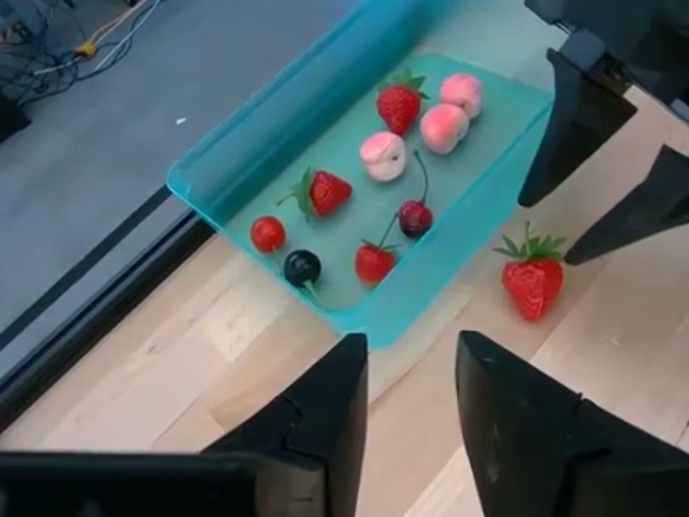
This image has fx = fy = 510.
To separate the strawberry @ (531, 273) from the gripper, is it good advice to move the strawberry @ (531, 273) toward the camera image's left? no
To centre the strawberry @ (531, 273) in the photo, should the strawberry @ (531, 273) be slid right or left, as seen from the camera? left
